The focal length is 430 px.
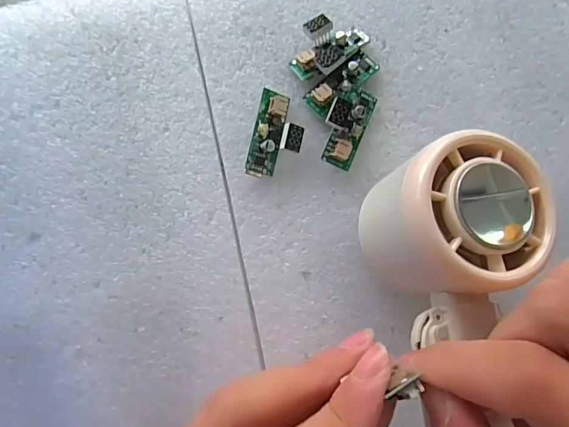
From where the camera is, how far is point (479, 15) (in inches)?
8.21

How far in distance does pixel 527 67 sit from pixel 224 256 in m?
0.173

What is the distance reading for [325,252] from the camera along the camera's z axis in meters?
0.196

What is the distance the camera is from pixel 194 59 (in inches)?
7.97

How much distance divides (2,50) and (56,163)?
60mm

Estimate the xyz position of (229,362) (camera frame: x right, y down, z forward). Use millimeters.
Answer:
(-23, 65, 194)

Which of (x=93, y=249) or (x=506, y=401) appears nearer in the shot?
(x=506, y=401)

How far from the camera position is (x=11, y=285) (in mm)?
196

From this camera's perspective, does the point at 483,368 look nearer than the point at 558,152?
Yes

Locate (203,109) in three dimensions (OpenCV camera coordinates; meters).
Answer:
(-0.038, -0.048, 0.201)

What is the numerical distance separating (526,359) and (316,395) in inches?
2.42

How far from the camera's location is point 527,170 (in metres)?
0.147

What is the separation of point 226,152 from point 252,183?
19 millimetres

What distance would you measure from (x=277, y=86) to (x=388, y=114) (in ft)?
0.179

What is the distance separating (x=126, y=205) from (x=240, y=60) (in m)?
0.085

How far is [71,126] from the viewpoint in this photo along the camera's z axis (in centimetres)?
20.1

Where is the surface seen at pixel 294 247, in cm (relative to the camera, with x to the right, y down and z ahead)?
(0.5, 1.5, 19.6)

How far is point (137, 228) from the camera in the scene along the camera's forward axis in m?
0.198

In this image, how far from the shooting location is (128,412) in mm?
191

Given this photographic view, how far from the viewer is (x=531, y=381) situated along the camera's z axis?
0.355 ft
